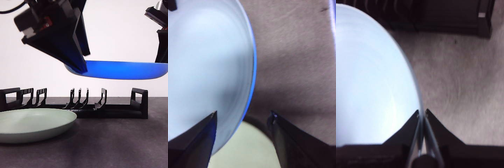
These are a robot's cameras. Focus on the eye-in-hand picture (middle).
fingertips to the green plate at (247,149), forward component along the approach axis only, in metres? The green plate at (247,149): 0.115m.
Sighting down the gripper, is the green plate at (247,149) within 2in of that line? No
